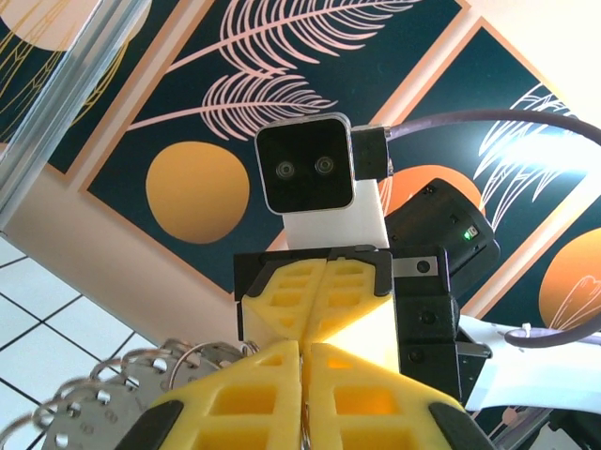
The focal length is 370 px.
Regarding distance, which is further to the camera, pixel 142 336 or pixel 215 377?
pixel 142 336

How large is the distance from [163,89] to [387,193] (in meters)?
0.41

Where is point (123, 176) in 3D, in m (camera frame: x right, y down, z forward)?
(-0.299, -0.086, 0.632)

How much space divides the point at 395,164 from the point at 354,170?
18.95 inches

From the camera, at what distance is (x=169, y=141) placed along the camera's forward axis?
619mm

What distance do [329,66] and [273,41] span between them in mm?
95

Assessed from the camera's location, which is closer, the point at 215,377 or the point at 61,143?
the point at 215,377

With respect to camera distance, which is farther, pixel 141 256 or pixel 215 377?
pixel 141 256

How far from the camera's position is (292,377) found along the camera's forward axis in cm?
7.3

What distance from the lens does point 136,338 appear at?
58.4 centimetres

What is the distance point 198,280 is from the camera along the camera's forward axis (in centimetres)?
66.5

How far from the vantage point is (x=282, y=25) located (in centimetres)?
57.8

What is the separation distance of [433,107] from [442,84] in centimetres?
3.7

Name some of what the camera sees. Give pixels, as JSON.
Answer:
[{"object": "keyring", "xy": [123, 388]}]

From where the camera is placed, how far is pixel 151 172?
24.83 inches

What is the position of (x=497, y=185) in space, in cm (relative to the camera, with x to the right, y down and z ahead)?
(34.0, -7.2, 63.2)

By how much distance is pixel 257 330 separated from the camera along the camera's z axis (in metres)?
0.11

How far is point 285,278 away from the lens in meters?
0.14
